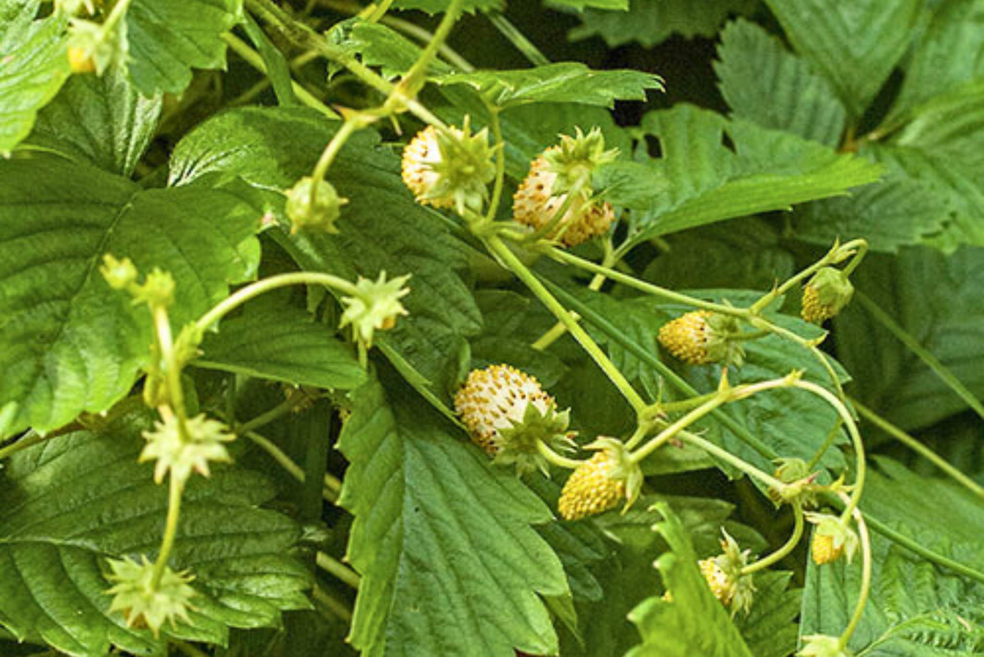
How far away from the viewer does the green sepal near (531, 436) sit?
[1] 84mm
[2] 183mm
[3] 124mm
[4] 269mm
[4] 269mm
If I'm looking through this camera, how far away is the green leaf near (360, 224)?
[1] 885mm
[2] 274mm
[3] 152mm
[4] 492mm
[2] 274mm
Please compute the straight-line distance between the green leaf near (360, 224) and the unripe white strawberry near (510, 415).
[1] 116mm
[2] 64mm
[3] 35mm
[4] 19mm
[3] 35mm
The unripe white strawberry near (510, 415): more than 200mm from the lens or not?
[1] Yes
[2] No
[1] Yes
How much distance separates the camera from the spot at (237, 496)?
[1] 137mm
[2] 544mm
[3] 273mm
[3] 273mm
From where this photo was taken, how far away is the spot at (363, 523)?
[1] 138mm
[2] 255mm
[2] 255mm
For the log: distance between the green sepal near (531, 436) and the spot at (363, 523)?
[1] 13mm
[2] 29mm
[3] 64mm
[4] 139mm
[2] 29mm
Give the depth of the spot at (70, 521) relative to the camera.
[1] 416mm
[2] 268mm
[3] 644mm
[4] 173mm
[2] 268mm
